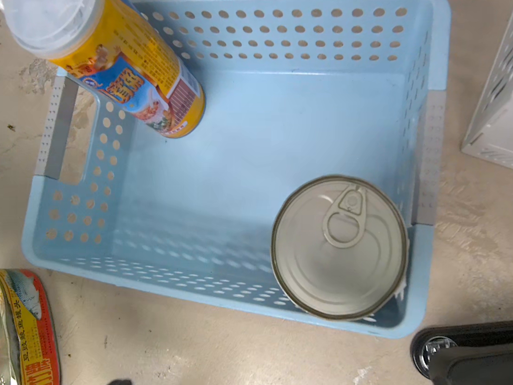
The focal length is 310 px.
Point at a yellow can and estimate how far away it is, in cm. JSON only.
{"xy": [70, 15], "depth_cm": 18.4}
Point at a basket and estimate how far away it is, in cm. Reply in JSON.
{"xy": [321, 70], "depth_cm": 29.9}
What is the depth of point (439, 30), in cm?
20.4
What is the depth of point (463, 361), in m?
0.20
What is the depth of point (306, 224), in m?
0.18
